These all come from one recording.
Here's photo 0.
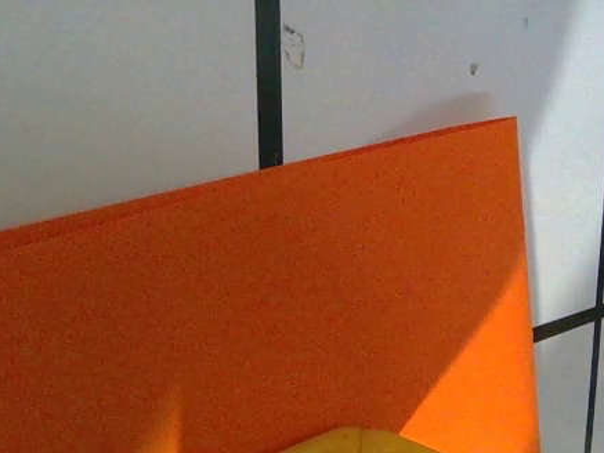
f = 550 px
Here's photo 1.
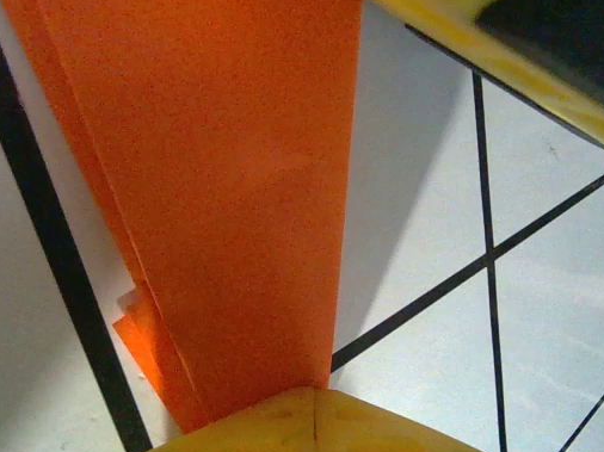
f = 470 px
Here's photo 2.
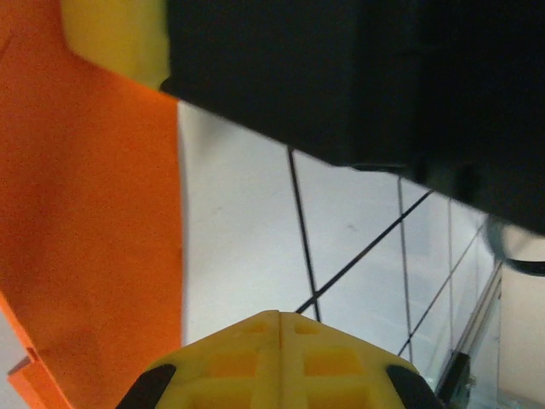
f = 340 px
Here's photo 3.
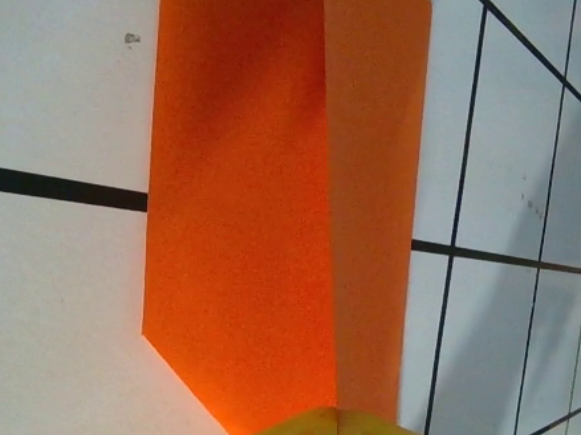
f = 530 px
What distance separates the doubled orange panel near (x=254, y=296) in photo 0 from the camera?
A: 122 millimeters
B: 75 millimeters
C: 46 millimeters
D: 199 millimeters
B
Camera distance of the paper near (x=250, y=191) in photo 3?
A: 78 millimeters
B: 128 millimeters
B
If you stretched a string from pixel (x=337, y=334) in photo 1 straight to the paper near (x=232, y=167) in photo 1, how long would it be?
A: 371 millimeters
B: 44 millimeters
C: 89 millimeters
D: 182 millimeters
B
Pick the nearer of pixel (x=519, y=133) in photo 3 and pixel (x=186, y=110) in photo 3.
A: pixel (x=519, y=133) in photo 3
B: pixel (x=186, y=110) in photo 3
B
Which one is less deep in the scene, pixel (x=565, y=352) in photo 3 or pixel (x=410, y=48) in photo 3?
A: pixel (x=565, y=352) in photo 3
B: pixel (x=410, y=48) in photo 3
B
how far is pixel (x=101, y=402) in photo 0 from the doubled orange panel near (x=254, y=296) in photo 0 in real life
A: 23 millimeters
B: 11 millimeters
A
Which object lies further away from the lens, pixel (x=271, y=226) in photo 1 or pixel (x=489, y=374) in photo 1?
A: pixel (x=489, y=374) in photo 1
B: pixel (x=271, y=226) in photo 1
A
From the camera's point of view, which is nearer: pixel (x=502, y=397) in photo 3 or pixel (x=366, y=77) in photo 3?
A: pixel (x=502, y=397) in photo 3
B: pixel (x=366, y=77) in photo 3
B
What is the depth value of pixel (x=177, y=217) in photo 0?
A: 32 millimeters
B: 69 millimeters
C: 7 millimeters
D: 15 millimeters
B
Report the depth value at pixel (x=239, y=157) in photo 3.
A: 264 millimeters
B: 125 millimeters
B
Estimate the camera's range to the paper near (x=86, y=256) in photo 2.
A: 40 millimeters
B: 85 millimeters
B
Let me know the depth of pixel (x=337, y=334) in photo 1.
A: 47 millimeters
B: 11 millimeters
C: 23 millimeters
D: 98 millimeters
D
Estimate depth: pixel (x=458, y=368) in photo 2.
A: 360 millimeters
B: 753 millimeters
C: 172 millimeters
A
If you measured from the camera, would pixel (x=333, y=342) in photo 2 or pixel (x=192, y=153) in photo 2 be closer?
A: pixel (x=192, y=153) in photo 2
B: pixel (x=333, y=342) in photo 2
B
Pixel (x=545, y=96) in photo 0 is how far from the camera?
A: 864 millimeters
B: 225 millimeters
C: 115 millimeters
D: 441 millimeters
C
